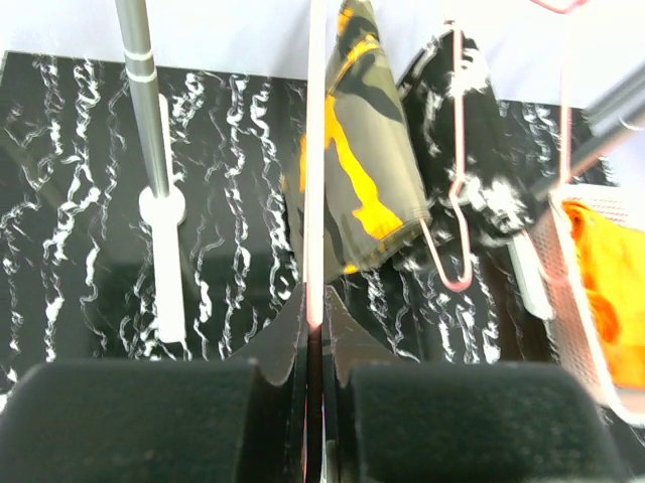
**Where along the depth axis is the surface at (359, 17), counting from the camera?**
42.2 centimetres or so.

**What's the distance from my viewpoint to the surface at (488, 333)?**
About 60.2 centimetres from the camera.

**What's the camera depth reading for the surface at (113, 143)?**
Close to 57.4 centimetres.

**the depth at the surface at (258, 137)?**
It's roughly 63.8 centimetres from the lens.

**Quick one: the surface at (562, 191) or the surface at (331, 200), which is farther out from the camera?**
The surface at (562, 191) is more distant.

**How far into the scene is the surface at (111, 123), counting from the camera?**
Roughly 58.6 centimetres from the viewpoint.

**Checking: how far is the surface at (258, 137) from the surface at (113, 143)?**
Roughly 21.5 centimetres in a straight line.

